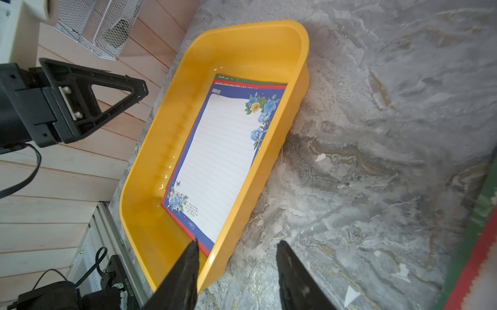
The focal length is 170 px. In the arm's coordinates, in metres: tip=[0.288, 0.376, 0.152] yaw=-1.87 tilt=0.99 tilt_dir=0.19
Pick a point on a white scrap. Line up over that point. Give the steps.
White scrap: pixel (352, 294)
Spot straight below the gripper: (307, 238)
Offset right in the picture: about 0.035 m
Offset up in the picture: about -0.043 m
Picture right, in the arm's axes = (cos(yaw), sin(yaw)) = (cos(-1.87), sin(-1.87)) = (-0.295, -0.956)
Picture up, in the arm's axes = (-sin(yaw), cos(yaw)) = (0.956, -0.295)
Move = offset right * picture right + offset up * picture up = 0.035 * (-0.295, -0.956) + (-0.043) * (0.956, -0.295) = (-0.051, -0.021) m
New position = tip + move = (0.288, 0.376) + (-0.051, -0.021) = (0.237, 0.355) m
Distance to move = sqrt((-0.051)^2 + (-0.021)^2) = 0.055 m
Already lined up (within 0.02 m)? 0.055 >= 0.02, so no
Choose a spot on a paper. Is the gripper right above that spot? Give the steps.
Paper: pixel (235, 116)
Spot straight below the gripper: (307, 238)
Offset right in the picture: about -0.096 m
Offset up in the picture: about 0.176 m
Picture right, in the arm's axes = (cos(yaw), sin(yaw)) = (cos(-1.87), sin(-1.87)) = (-0.295, -0.956)
Picture up, in the arm's axes = (-sin(yaw), cos(yaw)) = (0.956, -0.295)
Move = offset right * picture right + offset up * picture up = -0.096 * (-0.295, -0.956) + 0.176 * (0.956, -0.295) = (0.197, 0.040) m
New position = tip + move = (0.288, 0.376) + (0.197, 0.040) = (0.485, 0.416) m
Distance to move = sqrt(0.197^2 + 0.040^2) = 0.201 m
Lined up (within 0.02 m)? 0.201 >= 0.02, so no
